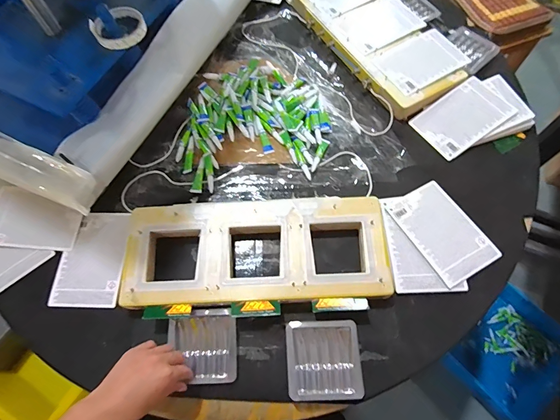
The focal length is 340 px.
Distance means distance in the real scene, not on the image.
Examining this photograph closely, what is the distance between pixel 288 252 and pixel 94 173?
0.36 meters

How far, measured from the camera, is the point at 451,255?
0.56 metres

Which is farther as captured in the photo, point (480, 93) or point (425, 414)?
point (425, 414)

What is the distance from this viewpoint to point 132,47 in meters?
0.61

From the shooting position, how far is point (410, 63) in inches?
27.27

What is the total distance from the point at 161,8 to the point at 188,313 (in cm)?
56.8

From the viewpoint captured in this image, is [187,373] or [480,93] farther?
[480,93]

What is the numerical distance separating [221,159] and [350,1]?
19.31 inches

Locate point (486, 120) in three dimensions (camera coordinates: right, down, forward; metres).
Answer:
(0.396, -0.172, 0.650)

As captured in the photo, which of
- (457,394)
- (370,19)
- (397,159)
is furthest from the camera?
(457,394)

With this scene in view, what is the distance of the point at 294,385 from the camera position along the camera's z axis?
0.48 m

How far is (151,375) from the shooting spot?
0.41 meters

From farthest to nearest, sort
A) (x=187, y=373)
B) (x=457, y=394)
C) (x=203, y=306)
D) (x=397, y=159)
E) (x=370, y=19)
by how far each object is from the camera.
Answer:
(x=457, y=394)
(x=370, y=19)
(x=397, y=159)
(x=203, y=306)
(x=187, y=373)

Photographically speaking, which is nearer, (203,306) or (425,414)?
(203,306)

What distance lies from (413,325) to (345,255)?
0.15 m

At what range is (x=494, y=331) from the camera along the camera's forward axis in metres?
1.25

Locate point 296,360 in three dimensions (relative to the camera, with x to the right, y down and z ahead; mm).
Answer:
(25, 222, 498)

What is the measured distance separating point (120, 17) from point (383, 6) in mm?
559

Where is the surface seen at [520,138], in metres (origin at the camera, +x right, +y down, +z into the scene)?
(0.467, -0.140, 0.658)

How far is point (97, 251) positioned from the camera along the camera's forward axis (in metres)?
0.60

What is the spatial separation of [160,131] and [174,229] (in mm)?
243

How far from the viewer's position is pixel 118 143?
2.002 ft

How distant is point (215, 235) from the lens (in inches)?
21.97
